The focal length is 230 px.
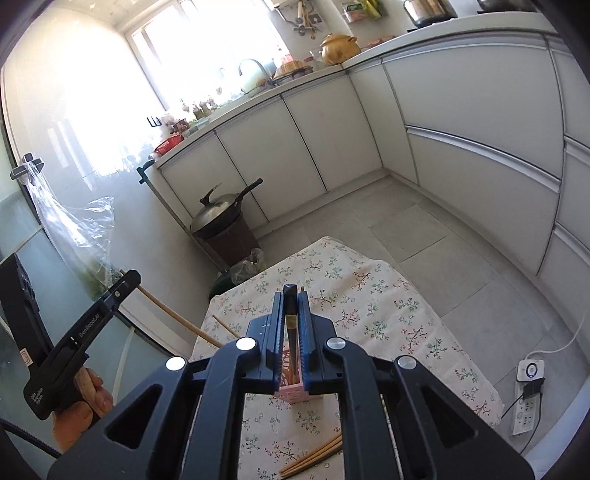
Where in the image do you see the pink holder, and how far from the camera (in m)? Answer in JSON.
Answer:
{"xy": [293, 393], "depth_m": 0.322}

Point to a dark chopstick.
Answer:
(290, 332)

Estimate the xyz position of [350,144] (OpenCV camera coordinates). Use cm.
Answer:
(34.9, -58.9, 121.8)

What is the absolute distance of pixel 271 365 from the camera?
7.0 cm

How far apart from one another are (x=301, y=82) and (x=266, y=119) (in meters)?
0.28

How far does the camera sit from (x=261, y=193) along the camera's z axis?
131.2 centimetres

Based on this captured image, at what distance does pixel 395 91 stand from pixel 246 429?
1198 mm

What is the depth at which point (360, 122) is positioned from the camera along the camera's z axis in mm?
1148

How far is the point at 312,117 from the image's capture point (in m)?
1.11

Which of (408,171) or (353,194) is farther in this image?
(353,194)

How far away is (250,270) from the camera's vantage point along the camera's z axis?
100.1 centimetres

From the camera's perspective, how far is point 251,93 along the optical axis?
131.7 cm

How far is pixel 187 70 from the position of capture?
4.282ft

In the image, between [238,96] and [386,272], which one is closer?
[386,272]

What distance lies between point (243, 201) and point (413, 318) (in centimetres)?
114.6

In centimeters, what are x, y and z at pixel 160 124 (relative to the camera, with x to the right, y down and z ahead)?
(-97.4, -89.1, 131.2)

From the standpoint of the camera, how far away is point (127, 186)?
80.6 centimetres

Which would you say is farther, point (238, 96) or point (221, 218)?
point (238, 96)

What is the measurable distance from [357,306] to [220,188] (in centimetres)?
106.1
